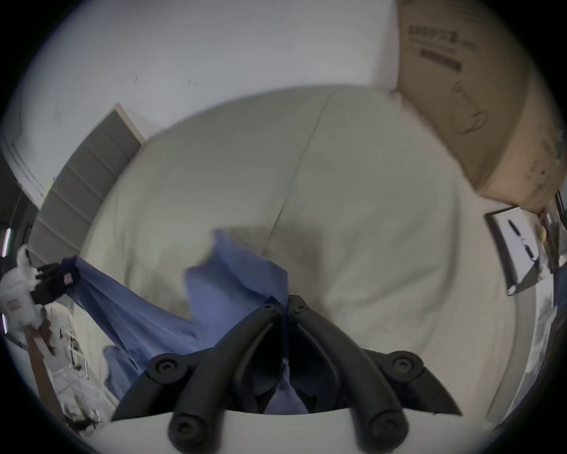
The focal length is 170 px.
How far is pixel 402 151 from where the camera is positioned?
10.35 inches

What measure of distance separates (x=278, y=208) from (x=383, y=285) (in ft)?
0.591

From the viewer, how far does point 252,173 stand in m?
0.305

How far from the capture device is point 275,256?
0.715ft

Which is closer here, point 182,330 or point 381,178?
point 182,330

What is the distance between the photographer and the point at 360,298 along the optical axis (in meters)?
0.171

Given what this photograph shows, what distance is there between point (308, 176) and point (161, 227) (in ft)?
1.021

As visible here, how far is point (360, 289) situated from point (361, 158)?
225 mm

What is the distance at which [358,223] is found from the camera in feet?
0.706

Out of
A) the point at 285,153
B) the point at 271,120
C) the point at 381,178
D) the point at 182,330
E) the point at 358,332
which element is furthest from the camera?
the point at 271,120

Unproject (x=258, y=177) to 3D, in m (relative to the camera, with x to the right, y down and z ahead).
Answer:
(-0.045, -0.091, 0.295)

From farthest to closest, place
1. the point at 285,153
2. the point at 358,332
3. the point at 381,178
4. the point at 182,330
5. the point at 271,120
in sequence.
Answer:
the point at 271,120 > the point at 285,153 > the point at 381,178 > the point at 182,330 > the point at 358,332

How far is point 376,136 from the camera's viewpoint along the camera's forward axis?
296 millimetres

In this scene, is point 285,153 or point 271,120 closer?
point 285,153

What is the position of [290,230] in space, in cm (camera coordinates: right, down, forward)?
(0.9, 0.5, 23.1)

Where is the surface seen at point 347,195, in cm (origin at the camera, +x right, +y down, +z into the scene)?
(9.6, -4.8, 23.9)

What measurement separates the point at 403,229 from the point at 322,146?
0.217m

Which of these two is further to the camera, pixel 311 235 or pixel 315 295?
pixel 311 235

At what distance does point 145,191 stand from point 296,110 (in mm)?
511

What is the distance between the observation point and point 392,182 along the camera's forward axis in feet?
0.766

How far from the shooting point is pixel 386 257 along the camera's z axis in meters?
0.185

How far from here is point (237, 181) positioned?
30.3cm

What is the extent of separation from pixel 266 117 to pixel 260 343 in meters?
0.515
